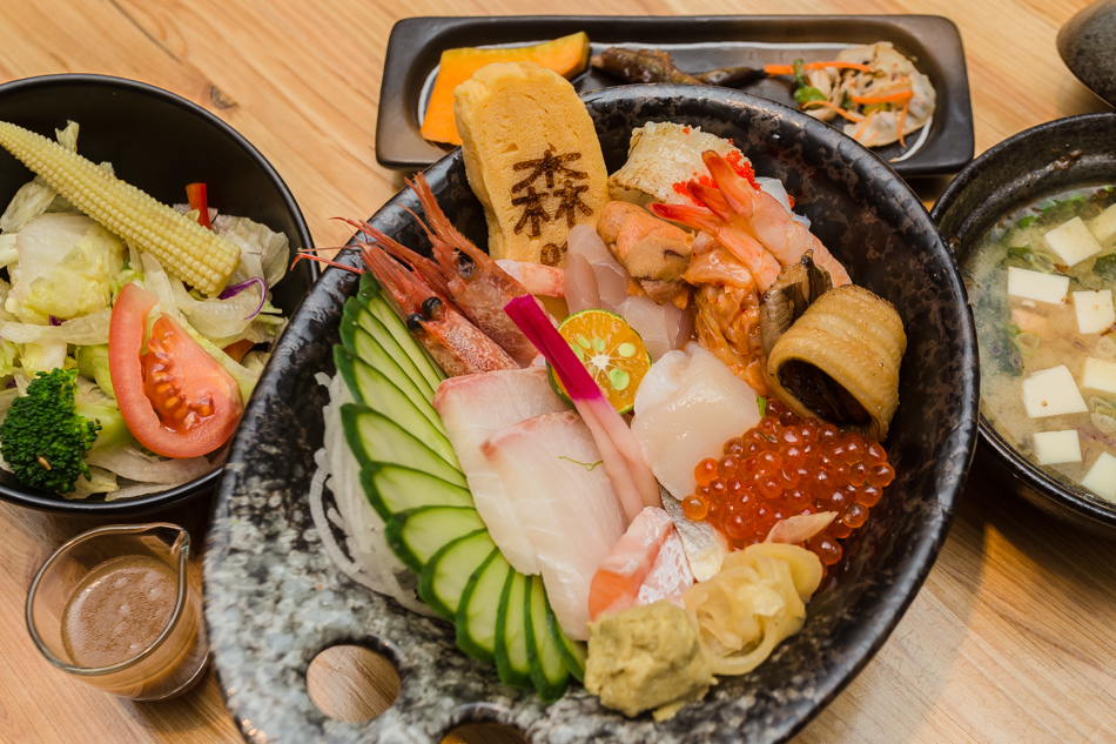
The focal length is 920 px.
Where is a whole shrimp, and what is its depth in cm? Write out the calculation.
Location: (750, 223)
Edges: (691, 188), (848, 282)
Apparent span = √((848 - 691)² + (282 - 188)²) = 183 px
True span ≈ 4.8 cm
Depth = focal length · true span / apparent span = 920 · 4.8 / 183 = 24.1 cm
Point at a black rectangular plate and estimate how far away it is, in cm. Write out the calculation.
Location: (691, 58)
Edges: (385, 67), (963, 67)
Apparent span = 963 - 385 = 578 px
True span ≈ 21.9 cm
Depth = focal length · true span / apparent span = 920 · 21.9 / 578 = 34.9 cm
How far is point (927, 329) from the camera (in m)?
0.23
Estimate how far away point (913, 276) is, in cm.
22.9
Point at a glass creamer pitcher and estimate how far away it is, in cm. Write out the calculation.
Location: (121, 610)
Edges: (55, 554), (199, 678)
Apparent span = √((199 - 55)² + (678 - 554)²) = 190 px
True span ≈ 5.4 cm
Depth = focal length · true span / apparent span = 920 · 5.4 / 190 = 26.1 cm
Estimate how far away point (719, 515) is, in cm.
22.3
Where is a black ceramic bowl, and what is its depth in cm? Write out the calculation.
Location: (451, 685)
Edges: (216, 656), (962, 303)
Apparent span = √((962 - 216)² + (656 - 303)²) = 825 px
True span ≈ 18.8 cm
Depth = focal length · true span / apparent span = 920 · 18.8 / 825 = 21.0 cm
